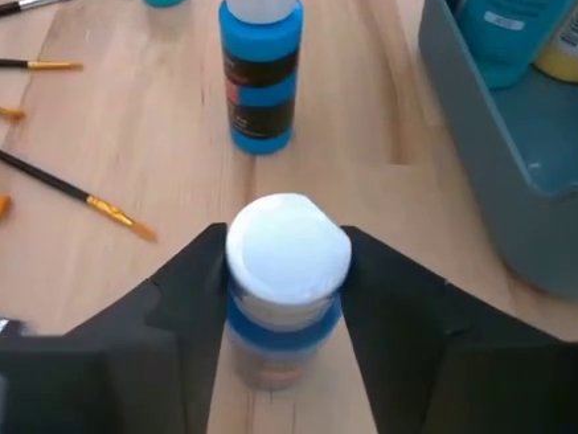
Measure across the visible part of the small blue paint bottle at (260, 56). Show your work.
True span: about 3.0 cm
Edge pixels: (224, 56), (298, 56)
Span in the image = 298 - 224 = 74 px
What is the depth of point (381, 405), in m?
0.08
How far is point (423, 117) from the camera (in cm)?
23.5
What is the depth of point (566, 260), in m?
0.15
